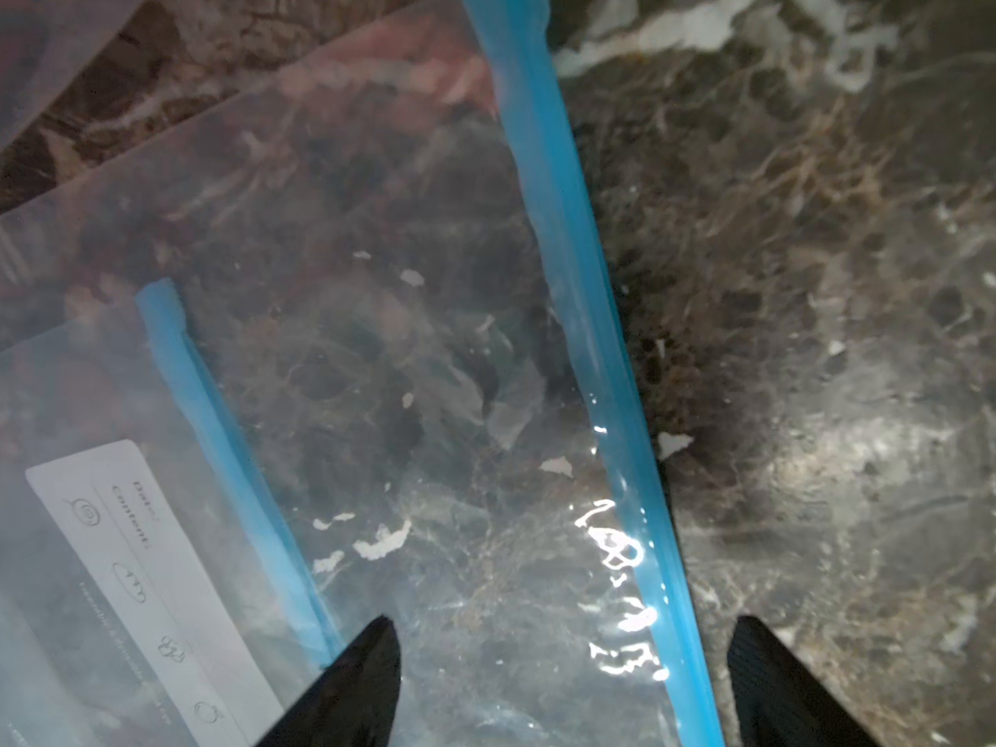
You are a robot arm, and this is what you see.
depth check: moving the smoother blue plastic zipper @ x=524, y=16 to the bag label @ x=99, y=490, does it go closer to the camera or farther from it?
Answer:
Farther
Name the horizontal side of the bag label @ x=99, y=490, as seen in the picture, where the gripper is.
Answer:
Right
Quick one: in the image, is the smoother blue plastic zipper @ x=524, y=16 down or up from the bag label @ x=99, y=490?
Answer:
Up
